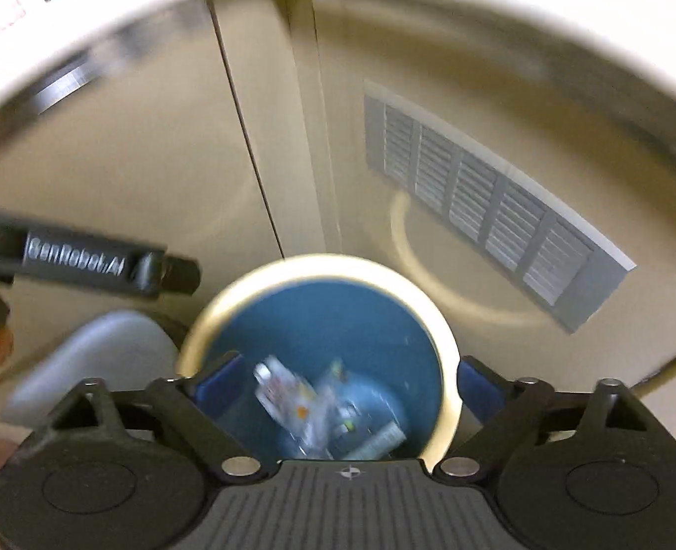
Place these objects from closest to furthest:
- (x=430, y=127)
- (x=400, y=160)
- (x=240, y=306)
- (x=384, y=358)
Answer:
(x=430, y=127) < (x=400, y=160) < (x=240, y=306) < (x=384, y=358)

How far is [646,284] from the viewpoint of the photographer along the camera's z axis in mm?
160

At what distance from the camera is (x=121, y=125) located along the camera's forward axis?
0.26 meters

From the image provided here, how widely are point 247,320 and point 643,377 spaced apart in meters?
0.41

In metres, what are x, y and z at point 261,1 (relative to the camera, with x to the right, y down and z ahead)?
(-0.070, -0.242, 0.260)

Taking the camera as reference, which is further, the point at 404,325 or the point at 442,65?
the point at 404,325

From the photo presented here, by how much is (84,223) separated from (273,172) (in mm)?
216

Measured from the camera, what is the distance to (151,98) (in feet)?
0.86

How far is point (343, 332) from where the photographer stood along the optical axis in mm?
500

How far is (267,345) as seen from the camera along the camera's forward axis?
1.564 ft

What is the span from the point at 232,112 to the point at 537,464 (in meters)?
0.36

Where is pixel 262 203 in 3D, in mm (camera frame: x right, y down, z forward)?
(-89, -84, 430)

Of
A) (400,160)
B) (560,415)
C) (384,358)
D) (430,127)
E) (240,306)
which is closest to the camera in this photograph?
(560,415)

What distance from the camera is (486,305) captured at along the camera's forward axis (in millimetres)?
319

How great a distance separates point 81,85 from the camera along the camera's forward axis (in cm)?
21.1

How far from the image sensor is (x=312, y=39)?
28.6cm

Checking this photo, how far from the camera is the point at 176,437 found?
0.222ft

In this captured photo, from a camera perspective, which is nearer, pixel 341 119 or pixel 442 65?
pixel 442 65

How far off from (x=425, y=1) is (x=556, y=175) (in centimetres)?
12.7

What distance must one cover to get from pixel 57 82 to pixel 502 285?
1.285 ft

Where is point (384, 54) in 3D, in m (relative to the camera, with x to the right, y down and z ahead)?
(0.033, -0.161, 0.237)

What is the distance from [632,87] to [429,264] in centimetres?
26.7

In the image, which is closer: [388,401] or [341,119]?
[341,119]
